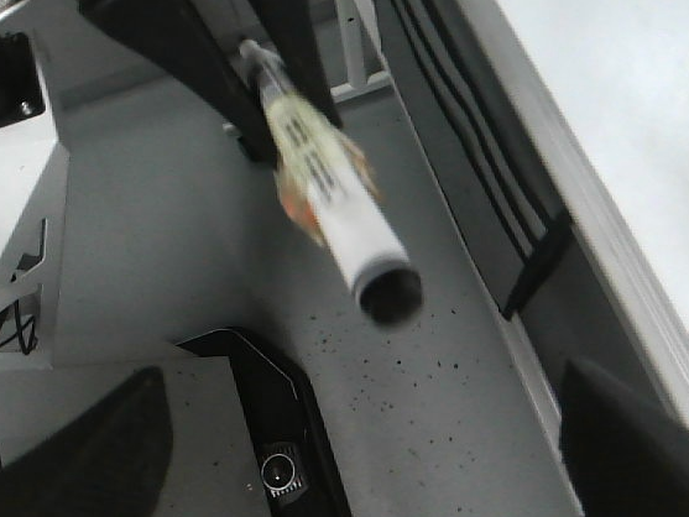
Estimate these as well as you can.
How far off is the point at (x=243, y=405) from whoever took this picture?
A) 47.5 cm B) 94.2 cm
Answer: B
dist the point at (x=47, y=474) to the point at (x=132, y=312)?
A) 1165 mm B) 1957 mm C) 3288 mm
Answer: A
